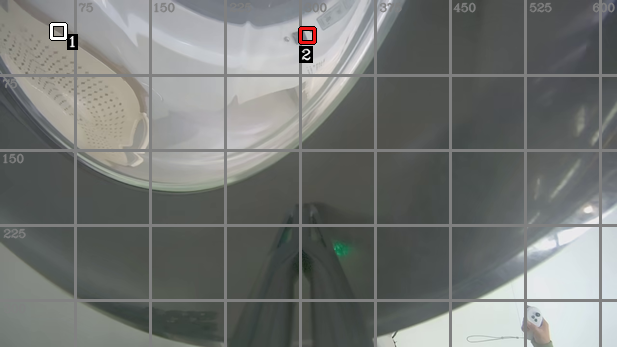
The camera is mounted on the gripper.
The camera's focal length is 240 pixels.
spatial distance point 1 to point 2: 377 mm
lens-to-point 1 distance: 320 mm
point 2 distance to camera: 387 mm
